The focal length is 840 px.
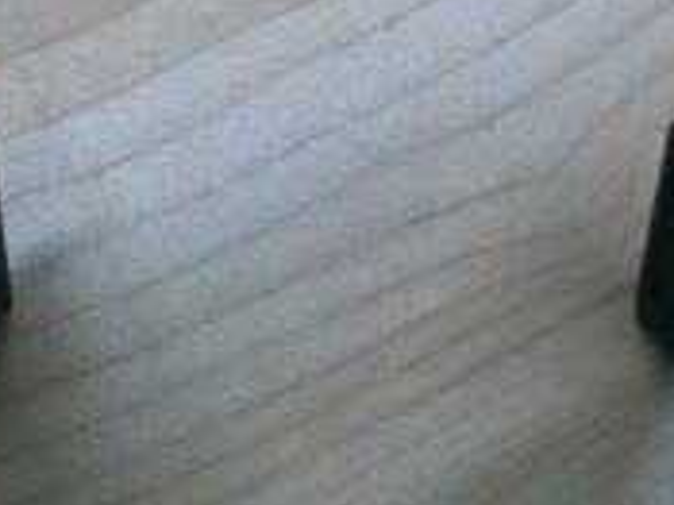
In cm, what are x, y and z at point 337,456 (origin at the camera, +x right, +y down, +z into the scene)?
(0.0, 2.3, 9.5)

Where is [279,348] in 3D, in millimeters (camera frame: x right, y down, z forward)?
(-7, 11, 99)

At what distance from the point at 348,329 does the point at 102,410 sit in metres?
0.03

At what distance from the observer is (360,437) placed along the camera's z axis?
0.10 meters

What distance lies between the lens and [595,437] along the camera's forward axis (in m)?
0.10

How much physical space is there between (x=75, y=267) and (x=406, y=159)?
0.04m

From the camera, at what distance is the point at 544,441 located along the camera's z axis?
98 millimetres

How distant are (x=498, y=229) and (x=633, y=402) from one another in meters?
0.03

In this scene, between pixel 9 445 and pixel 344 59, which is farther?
pixel 344 59

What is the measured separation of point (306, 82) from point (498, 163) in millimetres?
28

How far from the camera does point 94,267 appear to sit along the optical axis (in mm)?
100

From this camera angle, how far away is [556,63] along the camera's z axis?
11.7cm

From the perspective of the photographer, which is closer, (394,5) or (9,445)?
(9,445)

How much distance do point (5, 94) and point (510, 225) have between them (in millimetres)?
68

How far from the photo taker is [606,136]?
113 millimetres

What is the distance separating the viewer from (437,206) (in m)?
0.11

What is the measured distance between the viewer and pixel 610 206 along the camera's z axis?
11.0cm

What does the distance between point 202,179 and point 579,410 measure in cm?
5.3

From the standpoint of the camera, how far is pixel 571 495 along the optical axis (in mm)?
96

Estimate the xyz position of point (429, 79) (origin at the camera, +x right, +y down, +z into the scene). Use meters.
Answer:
(0.012, -0.024, 0.114)
